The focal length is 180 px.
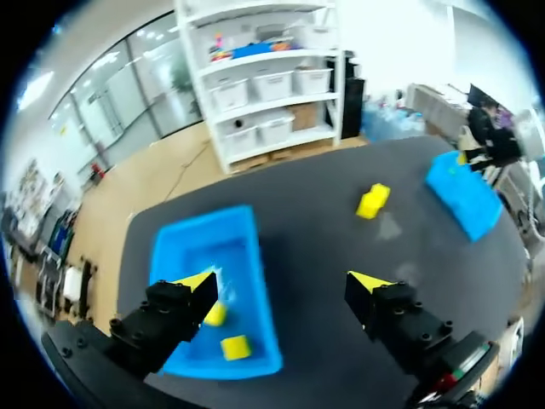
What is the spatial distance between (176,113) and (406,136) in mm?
3387

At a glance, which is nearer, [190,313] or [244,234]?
[190,313]

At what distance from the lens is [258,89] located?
1.154 metres

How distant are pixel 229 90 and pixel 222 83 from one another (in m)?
0.282

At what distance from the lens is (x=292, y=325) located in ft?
0.710

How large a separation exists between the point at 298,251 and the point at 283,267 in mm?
37

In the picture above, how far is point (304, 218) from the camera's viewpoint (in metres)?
0.330

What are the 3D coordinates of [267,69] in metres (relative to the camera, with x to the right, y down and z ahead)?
(-0.126, -1.342, 1.350)

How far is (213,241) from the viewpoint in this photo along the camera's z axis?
0.303 metres

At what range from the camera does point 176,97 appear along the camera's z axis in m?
2.243

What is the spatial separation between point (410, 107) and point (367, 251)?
284.4 centimetres

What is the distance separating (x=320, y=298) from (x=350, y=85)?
70.51 inches

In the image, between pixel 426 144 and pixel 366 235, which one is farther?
pixel 426 144

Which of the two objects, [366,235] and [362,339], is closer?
[362,339]

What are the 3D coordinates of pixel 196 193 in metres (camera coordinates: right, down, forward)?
(-0.206, -0.035, 0.403)

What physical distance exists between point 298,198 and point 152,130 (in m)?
3.496

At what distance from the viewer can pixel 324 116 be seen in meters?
1.798

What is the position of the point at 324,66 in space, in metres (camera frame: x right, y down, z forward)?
(0.444, -1.436, 1.350)

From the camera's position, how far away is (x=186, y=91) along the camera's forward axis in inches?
88.16

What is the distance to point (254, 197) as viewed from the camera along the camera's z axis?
37.5 centimetres

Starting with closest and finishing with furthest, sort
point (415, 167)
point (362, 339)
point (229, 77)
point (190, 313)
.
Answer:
point (190, 313) → point (362, 339) → point (415, 167) → point (229, 77)

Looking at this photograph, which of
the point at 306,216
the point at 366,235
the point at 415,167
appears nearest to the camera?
the point at 366,235

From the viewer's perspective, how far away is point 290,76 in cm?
122.2
